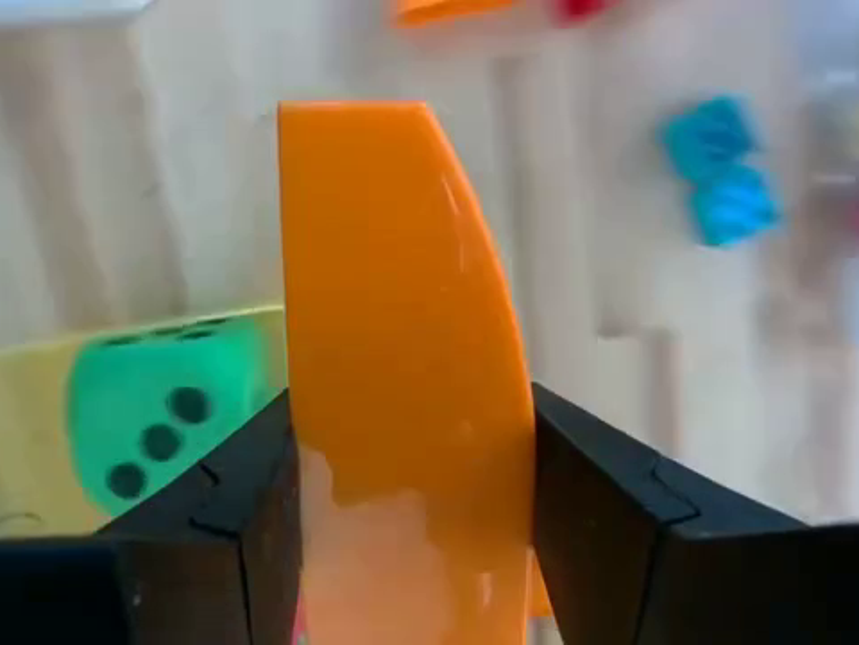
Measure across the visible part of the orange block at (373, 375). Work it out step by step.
Actual size ≈ 3.5 cm
Edges: (290, 379), (525, 368)
Size in the image = sqrt((525 - 290)^2 + (379 - 368)^2) = 235 px
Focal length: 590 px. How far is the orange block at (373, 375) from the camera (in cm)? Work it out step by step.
Distance = focal length * actual size / size in the image = 590 * 3.5 / 235 = 8.8 cm
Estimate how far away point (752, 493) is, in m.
0.35
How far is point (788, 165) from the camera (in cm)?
30.9
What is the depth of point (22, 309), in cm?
31.4
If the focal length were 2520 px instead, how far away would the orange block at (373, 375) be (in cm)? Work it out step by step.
Distance = focal length * actual size / size in the image = 2520 * 3.5 / 235 = 37.5 cm
